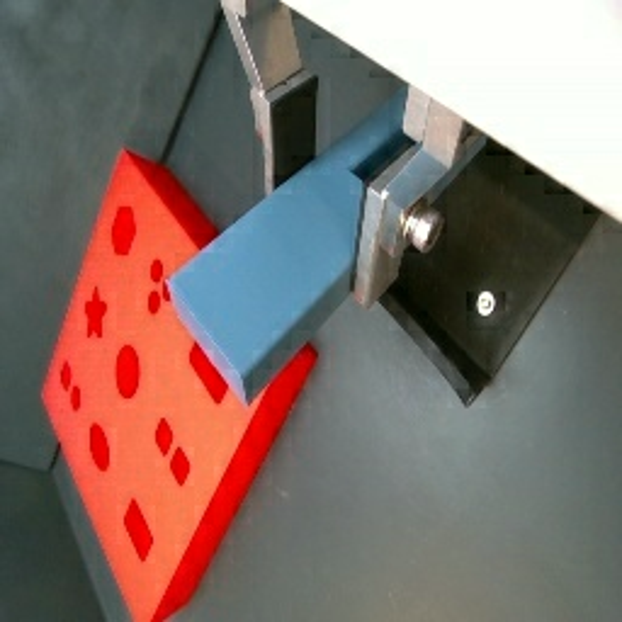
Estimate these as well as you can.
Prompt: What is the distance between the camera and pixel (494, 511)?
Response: 22.7 centimetres.

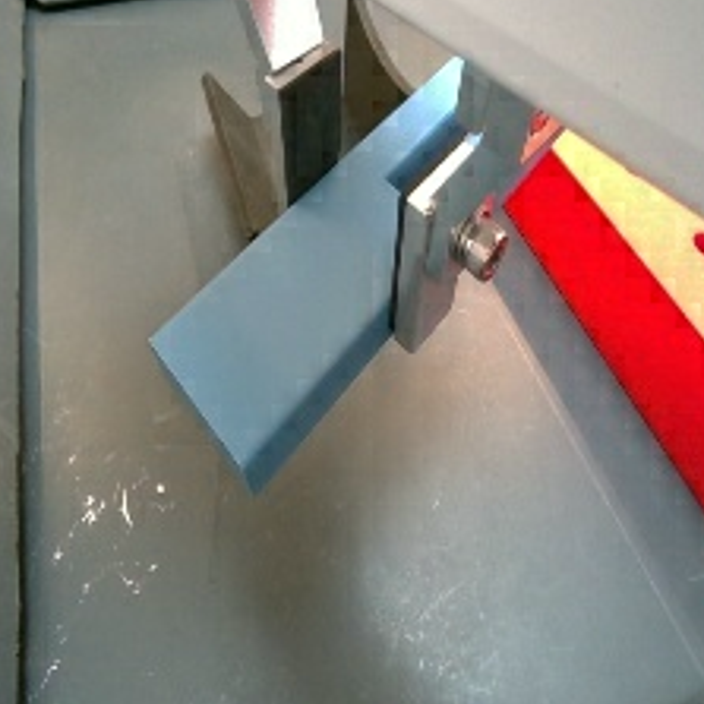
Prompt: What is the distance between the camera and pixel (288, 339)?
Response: 13.3 centimetres.

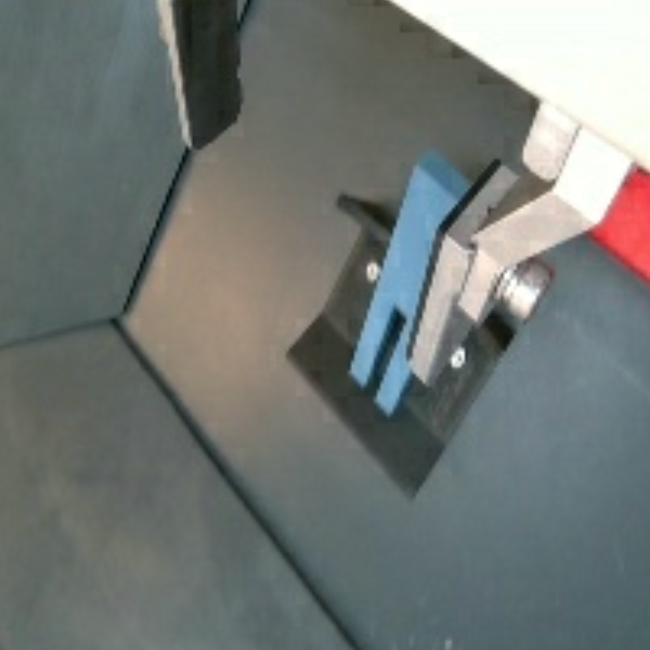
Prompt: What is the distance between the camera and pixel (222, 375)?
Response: 45.5 centimetres.

